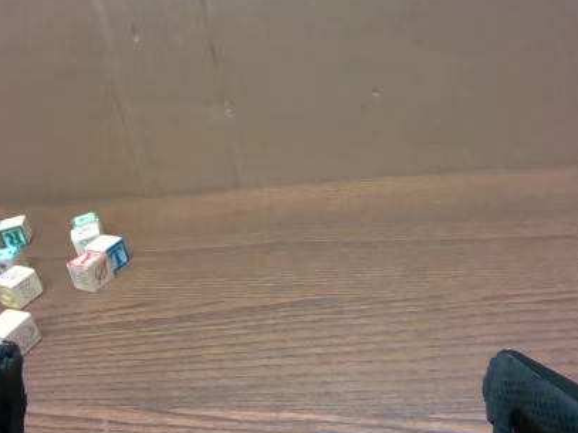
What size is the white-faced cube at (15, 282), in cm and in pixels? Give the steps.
True size ≈ 3.7 cm
Opposite edges: (7, 271), (29, 301)
Apparent size = √((29 − 7)² + (301 − 271)²) = 37 px
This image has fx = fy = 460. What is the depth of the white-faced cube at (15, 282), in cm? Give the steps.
Distance = focal length × true size ÷ apparent size = 460 × 3.7 ÷ 37 = 46.0 cm
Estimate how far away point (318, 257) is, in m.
0.462
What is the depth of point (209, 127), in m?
0.625
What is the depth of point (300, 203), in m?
0.581
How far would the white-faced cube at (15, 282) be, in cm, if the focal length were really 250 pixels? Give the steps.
Distance = focal length × true size ÷ apparent size = 250 × 3.7 ÷ 37 = 25.0 cm
